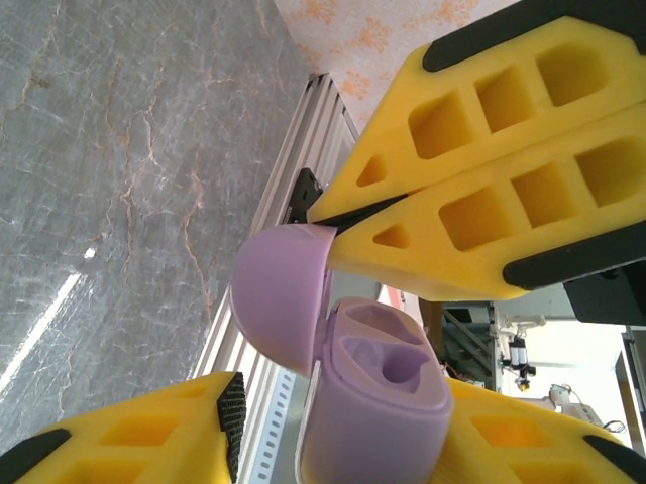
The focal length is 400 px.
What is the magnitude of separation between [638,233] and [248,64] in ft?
1.59

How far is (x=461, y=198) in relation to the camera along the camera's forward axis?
2.85 inches

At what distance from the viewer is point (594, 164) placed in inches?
2.89

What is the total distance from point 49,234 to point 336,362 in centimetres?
26.8

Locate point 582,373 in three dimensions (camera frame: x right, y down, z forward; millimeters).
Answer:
(2255, 1114, 3348)

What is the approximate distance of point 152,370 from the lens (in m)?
0.32

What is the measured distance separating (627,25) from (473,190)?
0.04 m

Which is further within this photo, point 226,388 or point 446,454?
point 226,388

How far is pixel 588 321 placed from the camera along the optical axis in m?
0.12

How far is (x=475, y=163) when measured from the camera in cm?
7.1

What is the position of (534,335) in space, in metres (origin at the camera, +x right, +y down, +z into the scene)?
(1.807, 0.772, 3.293)

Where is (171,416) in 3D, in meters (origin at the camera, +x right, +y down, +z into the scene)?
(-0.026, 0.031, 0.071)

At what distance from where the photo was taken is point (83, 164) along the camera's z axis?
0.930 feet

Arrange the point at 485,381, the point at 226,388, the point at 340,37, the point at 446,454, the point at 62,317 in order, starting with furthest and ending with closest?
the point at 485,381 > the point at 340,37 > the point at 62,317 > the point at 226,388 > the point at 446,454

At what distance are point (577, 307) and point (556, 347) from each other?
382.8 cm

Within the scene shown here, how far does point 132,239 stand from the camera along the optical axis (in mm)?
315

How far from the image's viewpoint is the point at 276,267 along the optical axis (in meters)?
0.06

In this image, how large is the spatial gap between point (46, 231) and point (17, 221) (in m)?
0.02

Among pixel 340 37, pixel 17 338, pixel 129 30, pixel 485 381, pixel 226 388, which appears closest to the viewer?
pixel 226 388

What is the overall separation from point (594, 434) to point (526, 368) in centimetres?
389.4

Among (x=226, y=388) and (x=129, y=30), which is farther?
(x=129, y=30)

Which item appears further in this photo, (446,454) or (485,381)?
(485,381)

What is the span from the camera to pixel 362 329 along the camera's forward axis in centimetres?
7.5
